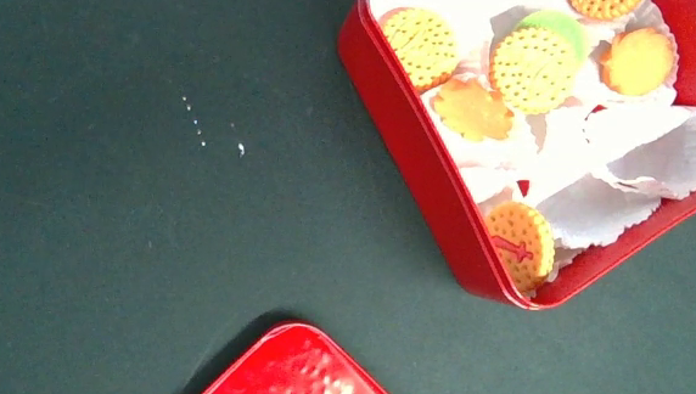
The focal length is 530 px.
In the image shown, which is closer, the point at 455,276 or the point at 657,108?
the point at 455,276

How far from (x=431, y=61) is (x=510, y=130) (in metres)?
0.058

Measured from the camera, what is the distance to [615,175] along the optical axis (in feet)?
1.025

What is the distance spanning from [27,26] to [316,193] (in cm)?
17.5

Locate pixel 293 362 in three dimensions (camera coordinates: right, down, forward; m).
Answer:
(-0.028, 0.086, 0.277)

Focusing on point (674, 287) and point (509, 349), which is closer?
point (509, 349)

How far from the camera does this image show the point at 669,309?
13.15 inches

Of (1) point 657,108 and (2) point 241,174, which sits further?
(1) point 657,108

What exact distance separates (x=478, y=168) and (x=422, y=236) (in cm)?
5.0

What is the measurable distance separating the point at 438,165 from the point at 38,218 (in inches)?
7.91

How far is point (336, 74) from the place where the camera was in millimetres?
300

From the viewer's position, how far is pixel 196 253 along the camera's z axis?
0.278 meters

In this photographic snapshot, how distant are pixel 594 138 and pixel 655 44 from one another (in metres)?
0.069

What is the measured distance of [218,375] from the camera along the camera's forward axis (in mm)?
275

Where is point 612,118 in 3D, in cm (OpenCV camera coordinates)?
(15.6, -4.6, 31.2)

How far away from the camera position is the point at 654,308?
0.332 m

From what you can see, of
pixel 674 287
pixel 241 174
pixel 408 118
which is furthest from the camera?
pixel 674 287

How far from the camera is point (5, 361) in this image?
10.07 inches

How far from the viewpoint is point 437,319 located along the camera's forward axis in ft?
0.992

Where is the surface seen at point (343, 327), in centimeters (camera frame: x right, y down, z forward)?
(-0.2, 7.1, 29.1)

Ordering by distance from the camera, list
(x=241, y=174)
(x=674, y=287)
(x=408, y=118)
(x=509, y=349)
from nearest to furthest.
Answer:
1. (x=408, y=118)
2. (x=241, y=174)
3. (x=509, y=349)
4. (x=674, y=287)

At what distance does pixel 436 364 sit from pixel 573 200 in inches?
4.83

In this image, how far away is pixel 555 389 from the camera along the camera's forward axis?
0.314 m
